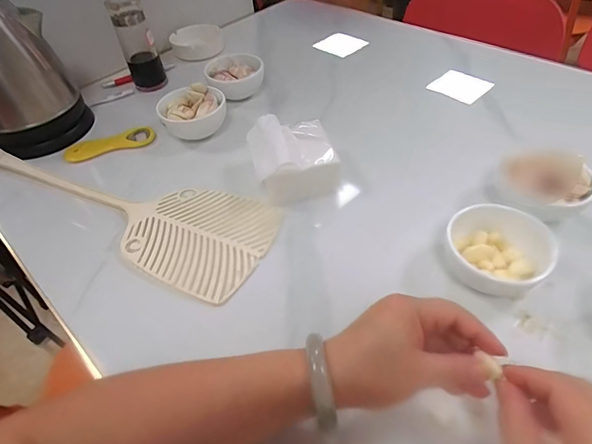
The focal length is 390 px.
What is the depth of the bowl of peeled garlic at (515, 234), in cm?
37.1
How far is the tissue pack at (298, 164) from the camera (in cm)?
48.6
